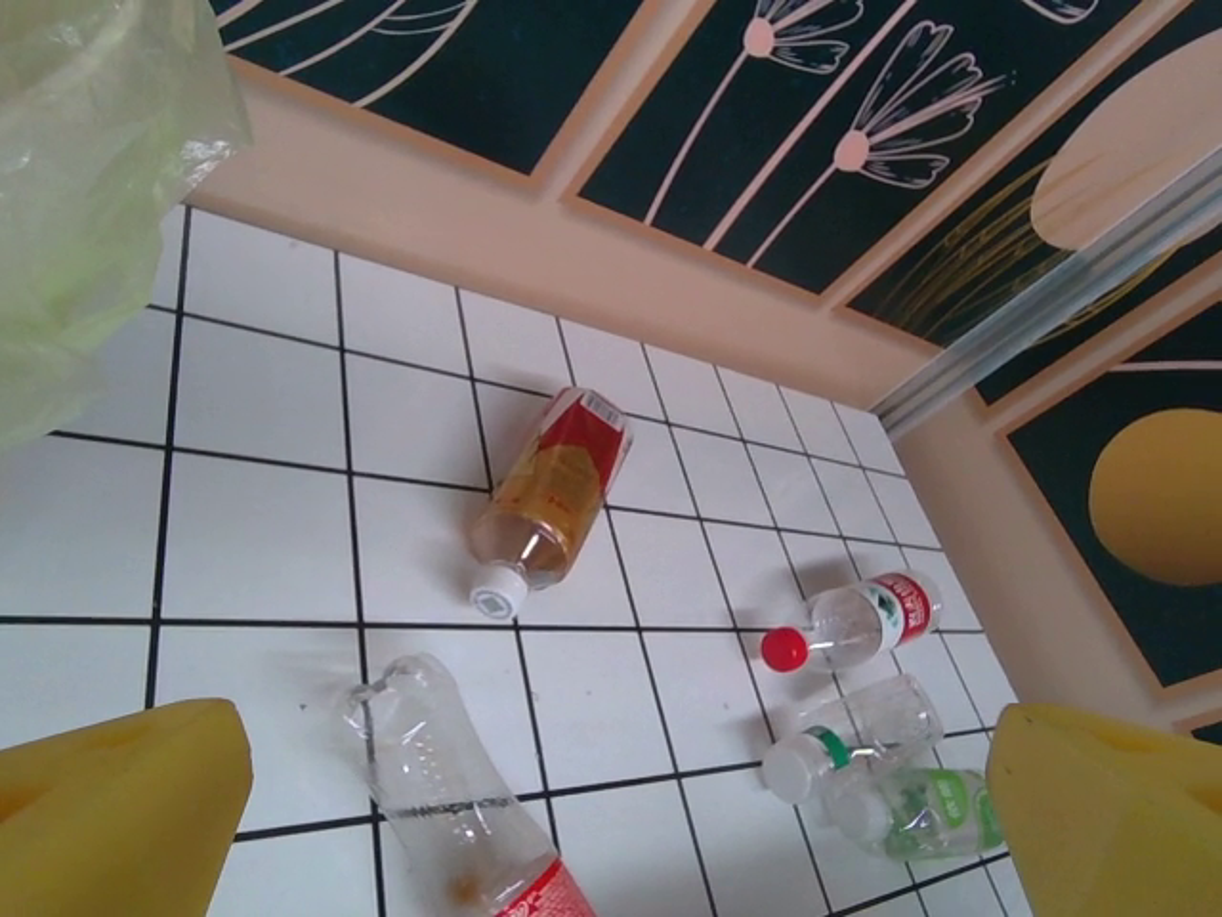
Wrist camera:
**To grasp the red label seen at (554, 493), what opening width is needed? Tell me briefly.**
Approximately 2.3 inches.

